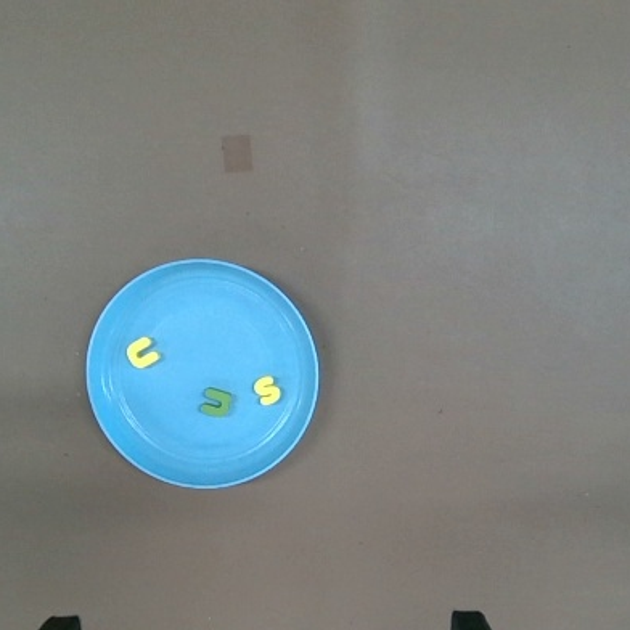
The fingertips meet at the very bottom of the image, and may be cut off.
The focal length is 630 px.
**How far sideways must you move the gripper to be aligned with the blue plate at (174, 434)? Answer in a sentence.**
In the left-right direction, the blue plate at (174, 434) is displaced from the claw by 4.4 inches to the left.

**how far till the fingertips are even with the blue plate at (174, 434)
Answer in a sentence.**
Projected onto the approach axis, the distance from the fingertips to the blue plate at (174, 434) comes to 15.6 inches.

